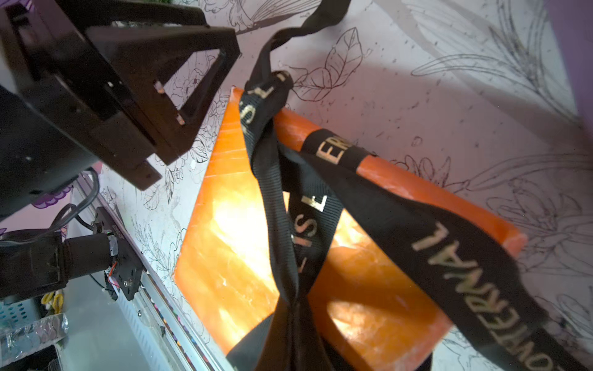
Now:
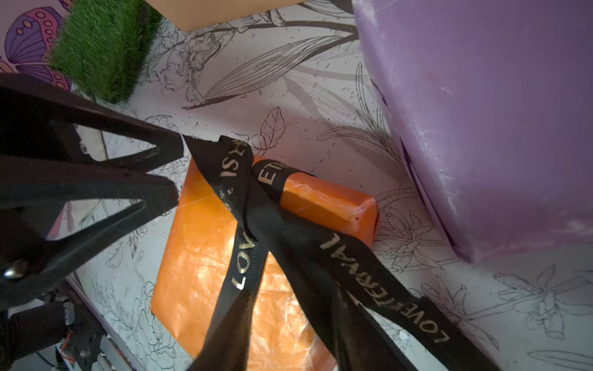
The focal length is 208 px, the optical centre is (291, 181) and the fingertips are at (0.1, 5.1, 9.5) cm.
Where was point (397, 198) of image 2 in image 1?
[541, 167]
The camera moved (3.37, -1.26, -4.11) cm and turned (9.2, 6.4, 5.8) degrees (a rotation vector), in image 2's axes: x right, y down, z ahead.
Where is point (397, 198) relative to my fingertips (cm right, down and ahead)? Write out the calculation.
Same point in image 1: (541, 167)
Lens distortion: small
With the camera's turn undone = (541, 167) rotated by (-9.2, -6.4, -5.8) degrees = (489, 179)
Disparity in x = 489 - 397 = 92 px
Pixels from centre = 489 - 291 = 198 px
Depth = (focal length × move right - pixels from centre × move ahead) / disparity = (208 × 3.37 - 198 × (-4.11)) / 92 = (700.96 - (-813.78)) / 92 = 1514.74 / 92 = 16.5 cm
Right of the camera = (x - centre x) × depth / focal length = (397 - 291) × 16.5 / 208 = 8.4 cm
Down from the camera = (y - centre y) × depth / focal length = (198 - 181) × 16.5 / 208 = 1.3 cm
From the fingertips = (right, down, depth) - fingertips = (8.4, 1.3, 16.5) - (0.1, 5.1, 9.5) = (8.3, -3.8, 7.0) cm
Is that point where the fingertips would close? no
